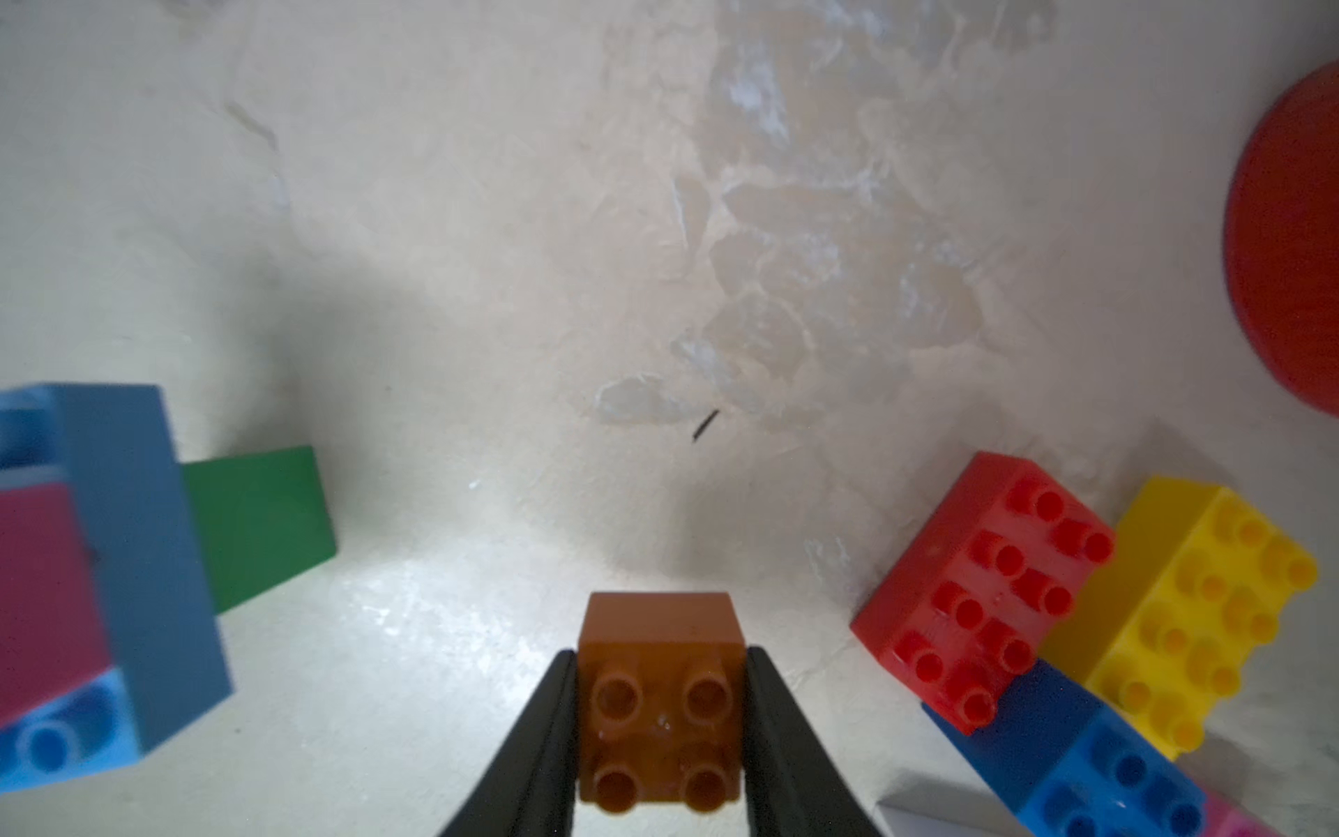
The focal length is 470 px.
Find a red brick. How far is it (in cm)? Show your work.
Position in the image: (978, 580)
Edge pixels: (909, 688), (1059, 485)
Size in pixels = √((1059 − 909)² + (688 − 485)²) = 252 px
Real size ≈ 6.2 cm
Depth = focal length × real size / size in pixels = 470 × 6.2 / 252 = 11.6 cm
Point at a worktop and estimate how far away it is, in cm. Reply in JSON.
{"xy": [507, 291], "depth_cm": 13.8}
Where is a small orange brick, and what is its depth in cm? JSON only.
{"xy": [660, 716], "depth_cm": 8.5}
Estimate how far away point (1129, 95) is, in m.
0.139
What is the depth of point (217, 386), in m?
0.137
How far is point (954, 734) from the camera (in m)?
0.129
